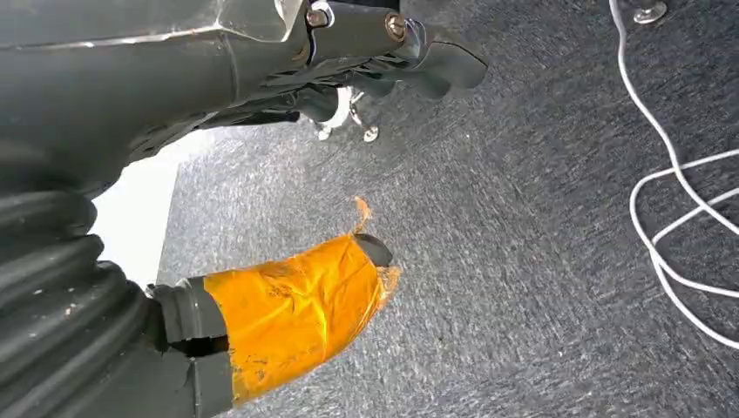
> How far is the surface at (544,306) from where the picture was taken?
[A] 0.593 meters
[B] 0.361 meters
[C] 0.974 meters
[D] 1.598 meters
A
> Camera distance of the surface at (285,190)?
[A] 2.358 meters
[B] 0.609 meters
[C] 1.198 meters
C
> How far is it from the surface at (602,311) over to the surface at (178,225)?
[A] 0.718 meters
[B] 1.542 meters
B
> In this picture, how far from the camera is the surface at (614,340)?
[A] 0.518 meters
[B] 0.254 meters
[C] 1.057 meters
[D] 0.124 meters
A
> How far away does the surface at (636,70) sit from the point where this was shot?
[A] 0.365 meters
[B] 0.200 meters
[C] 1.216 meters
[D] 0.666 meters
D
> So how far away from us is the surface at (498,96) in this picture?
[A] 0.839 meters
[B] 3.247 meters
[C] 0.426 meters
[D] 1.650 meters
A
